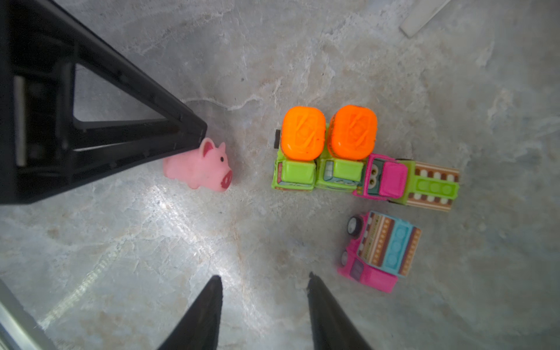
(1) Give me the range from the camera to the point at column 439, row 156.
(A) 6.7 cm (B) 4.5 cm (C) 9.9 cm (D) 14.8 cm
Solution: D
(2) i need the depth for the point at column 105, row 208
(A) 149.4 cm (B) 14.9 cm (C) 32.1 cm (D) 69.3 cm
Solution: B
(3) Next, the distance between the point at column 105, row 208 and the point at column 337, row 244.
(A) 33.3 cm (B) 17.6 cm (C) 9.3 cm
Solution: B
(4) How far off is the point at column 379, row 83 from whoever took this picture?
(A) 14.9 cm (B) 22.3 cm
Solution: A
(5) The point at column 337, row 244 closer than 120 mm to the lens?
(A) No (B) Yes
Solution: A
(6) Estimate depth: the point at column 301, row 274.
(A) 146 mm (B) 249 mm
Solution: A
